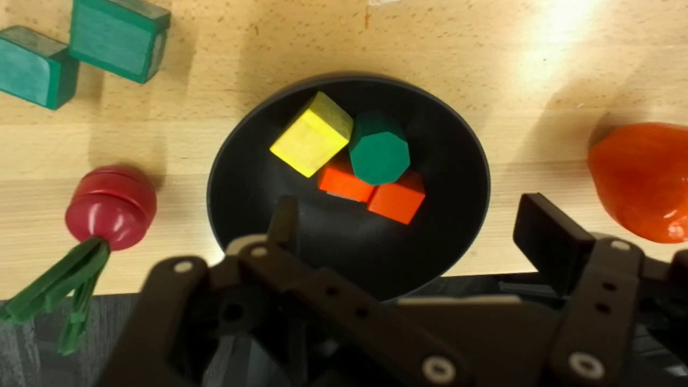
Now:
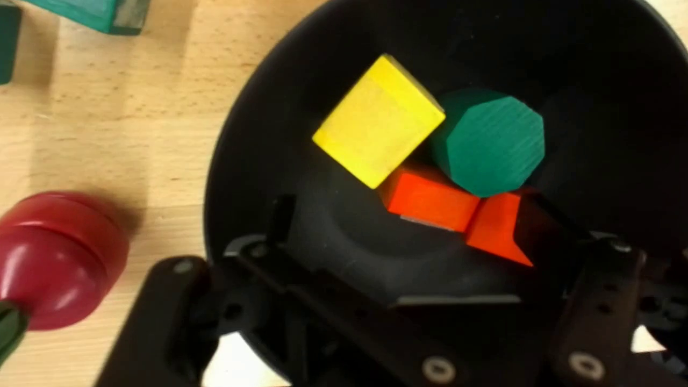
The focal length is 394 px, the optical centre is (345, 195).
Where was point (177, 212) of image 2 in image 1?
[185, 178]
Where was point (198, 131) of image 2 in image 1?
[198, 129]
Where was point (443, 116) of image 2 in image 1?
[347, 141]
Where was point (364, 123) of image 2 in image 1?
[299, 143]
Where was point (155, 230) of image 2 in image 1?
[172, 188]
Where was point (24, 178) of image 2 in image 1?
[85, 154]
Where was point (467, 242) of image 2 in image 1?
[369, 208]
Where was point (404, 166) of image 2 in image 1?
[328, 164]
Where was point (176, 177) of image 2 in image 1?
[184, 157]
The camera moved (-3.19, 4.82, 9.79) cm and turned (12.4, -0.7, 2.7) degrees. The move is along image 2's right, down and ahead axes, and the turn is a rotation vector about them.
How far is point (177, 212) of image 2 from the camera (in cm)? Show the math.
In image 1: (185, 178)
Lens distortion: small
Corrected for the turn = (185, 178) rotated by (-12.4, 0.7, -2.7) degrees = (189, 271)
Disparity in y = 271 - 212 = 59 px
Pixels from centre = 271 - 195 = 76 px
Depth = (focal length * move down - pixels from centre * move ahead) / disparity = (394 * 4.82 - 76 * 9.79) / 59 = (1899.08 - 744.04) / 59 = 1155.04 / 59 = 19.6 cm
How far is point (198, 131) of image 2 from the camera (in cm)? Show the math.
In image 1: (198, 129)
Lens distortion: small
Corrected for the turn = (198, 129) rotated by (-12.4, 0.7, -2.7) degrees = (204, 222)
Disparity in y = 222 - 131 = 91 px
Pixels from centre = 222 - 195 = 27 px
Depth = (focal length * move down - pixels from centre * move ahead) / disparity = (394 * 4.82 - 27 * 9.79) / 91 = (1899.08 - 264.33) / 91 = 1634.75 / 91 = 18.0 cm
